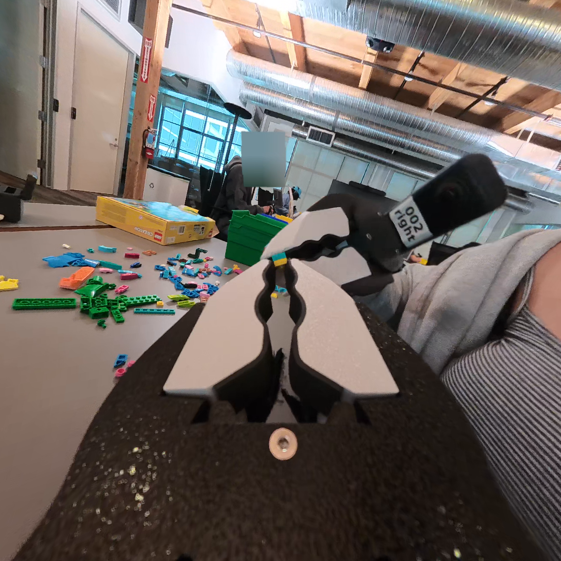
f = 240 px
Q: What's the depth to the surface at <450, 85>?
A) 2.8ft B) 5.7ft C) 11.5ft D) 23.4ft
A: C)
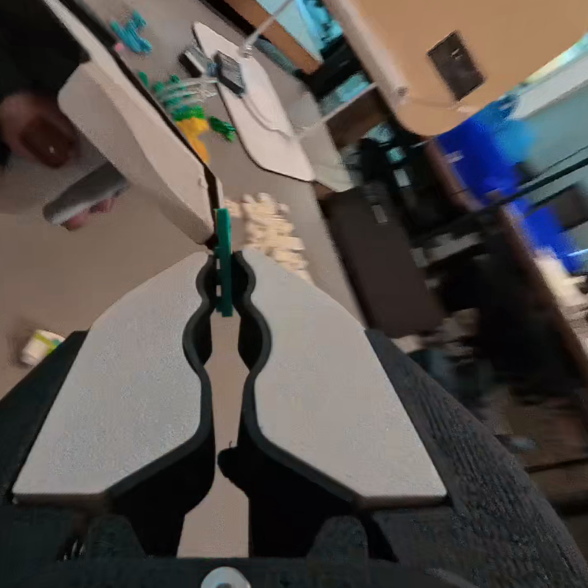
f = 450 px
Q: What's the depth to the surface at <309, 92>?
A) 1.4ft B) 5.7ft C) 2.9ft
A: C)
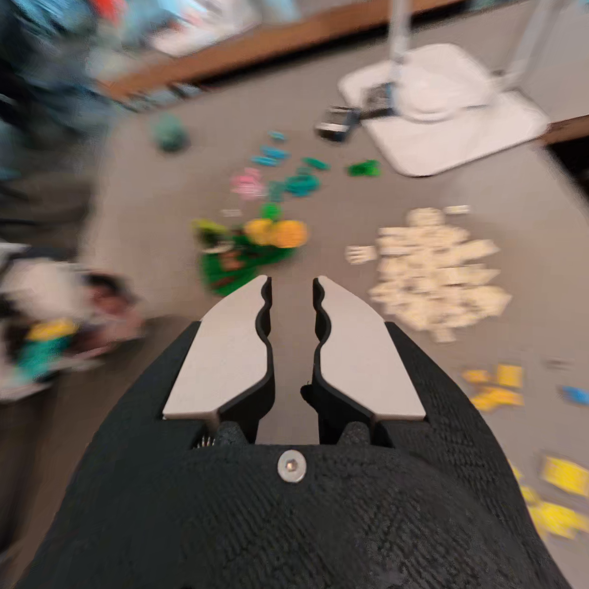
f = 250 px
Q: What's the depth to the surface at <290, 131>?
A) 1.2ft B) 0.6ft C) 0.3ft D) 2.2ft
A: A)
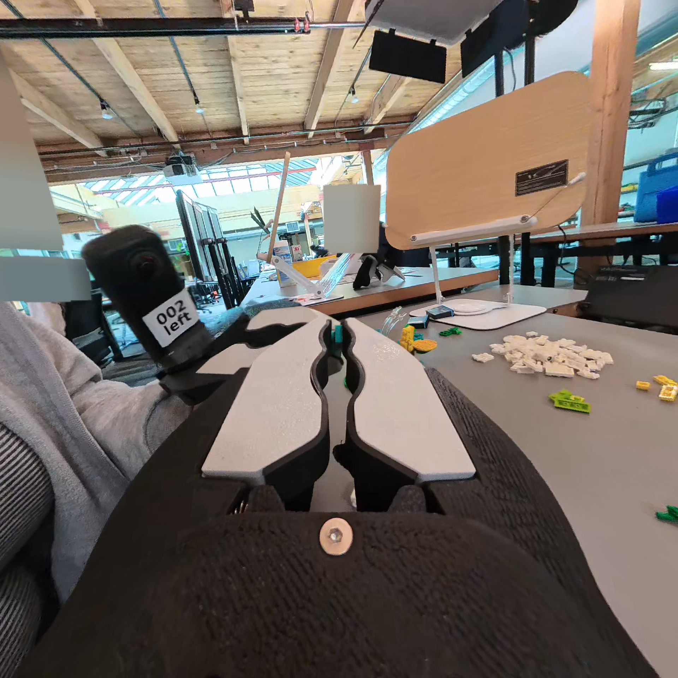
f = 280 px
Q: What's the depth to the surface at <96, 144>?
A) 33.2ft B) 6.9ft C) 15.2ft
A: C)
